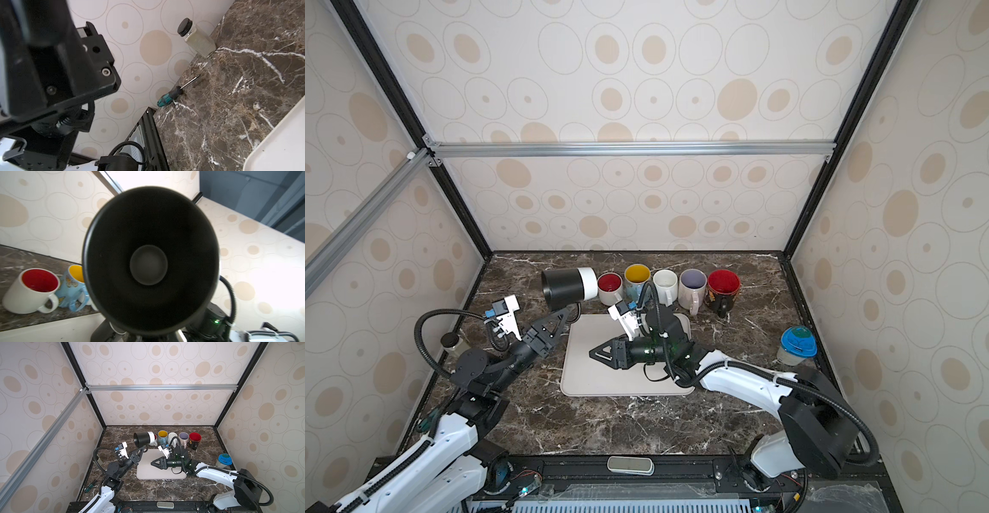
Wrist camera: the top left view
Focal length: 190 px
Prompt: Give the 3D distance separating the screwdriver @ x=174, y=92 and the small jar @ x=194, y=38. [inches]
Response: 5.9 in

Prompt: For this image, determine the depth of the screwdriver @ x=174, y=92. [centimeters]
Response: 54.6 cm

